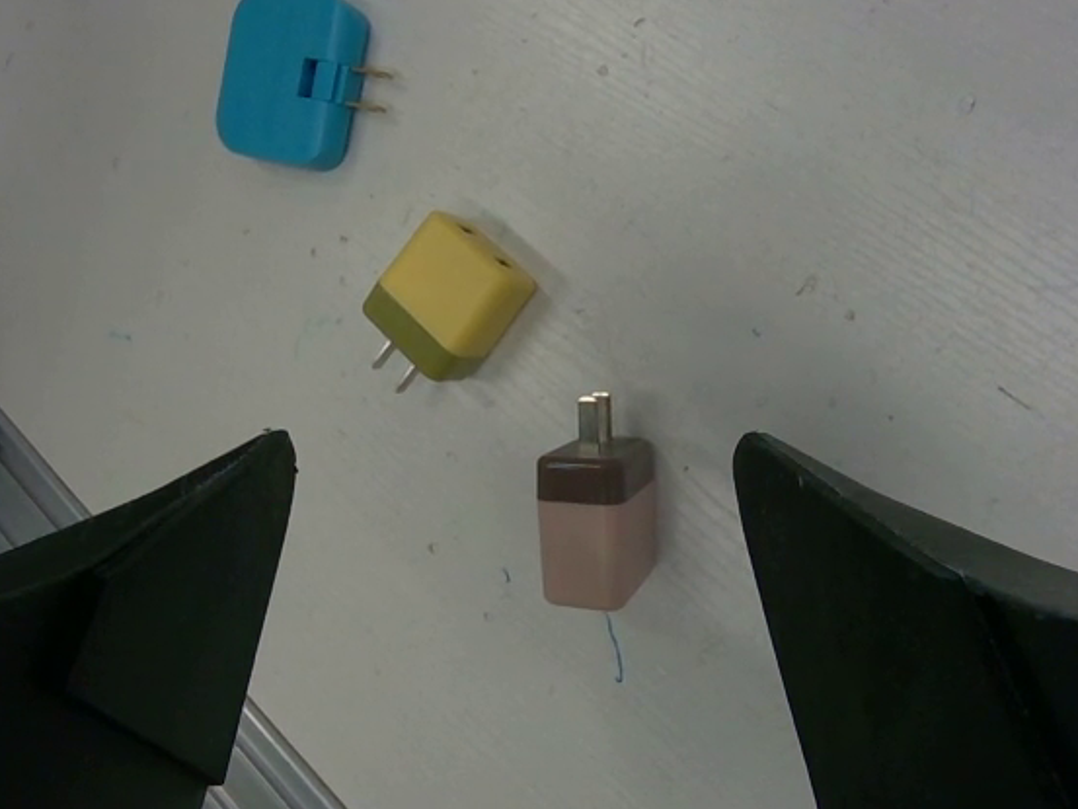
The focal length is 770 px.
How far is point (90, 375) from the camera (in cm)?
36.0
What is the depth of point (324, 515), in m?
0.305
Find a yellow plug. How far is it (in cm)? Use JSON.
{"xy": [451, 293], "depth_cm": 25.0}
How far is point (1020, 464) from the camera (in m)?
0.208
